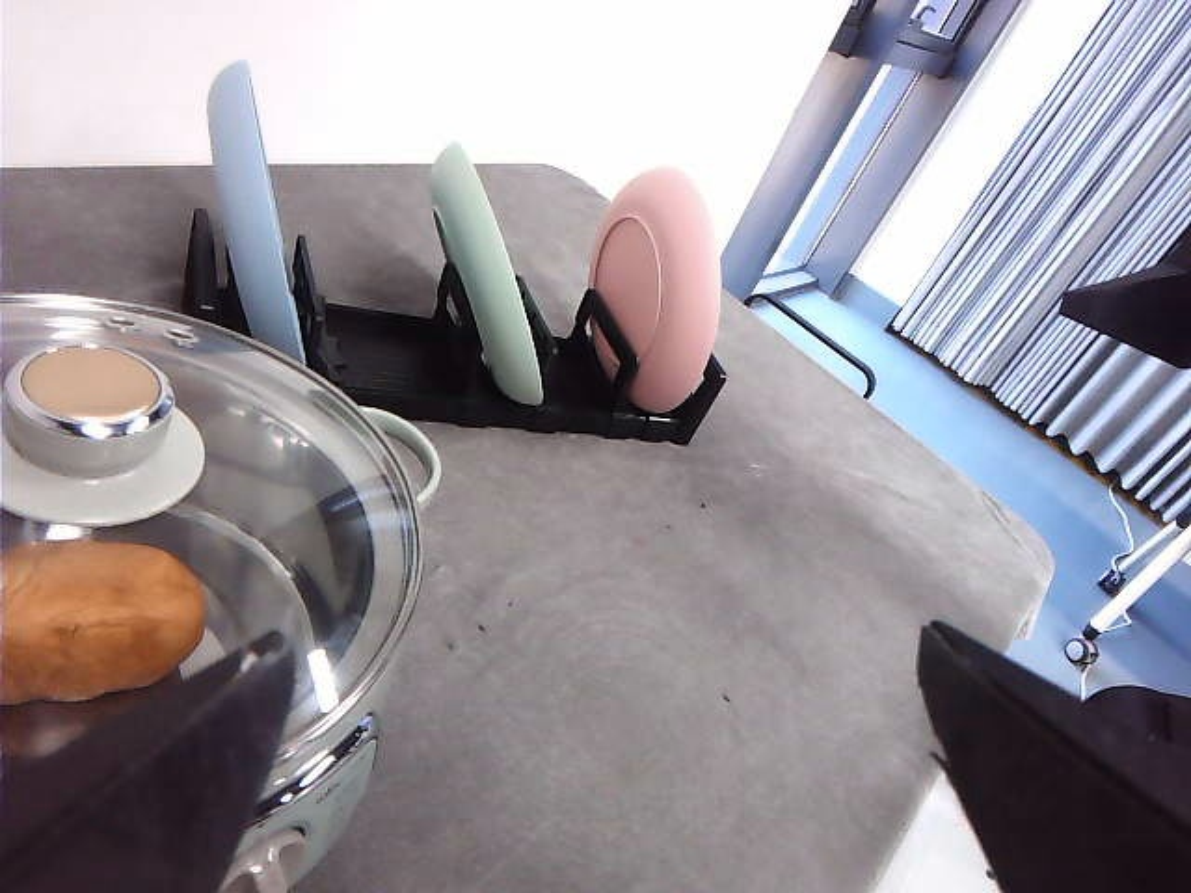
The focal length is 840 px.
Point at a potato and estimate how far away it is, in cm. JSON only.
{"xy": [93, 622], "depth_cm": 31.5}
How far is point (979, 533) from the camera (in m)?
0.867
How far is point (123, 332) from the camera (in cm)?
36.7
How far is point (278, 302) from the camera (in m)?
0.494
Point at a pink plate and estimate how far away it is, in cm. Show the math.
Location: (657, 287)
Opposite edges: (655, 170), (655, 412)
Apparent span = 412 − 170 = 242 px
True span ≈ 19.2 cm
Depth = focal length × true span / apparent span = 840 × 19.2 / 242 = 66.6 cm
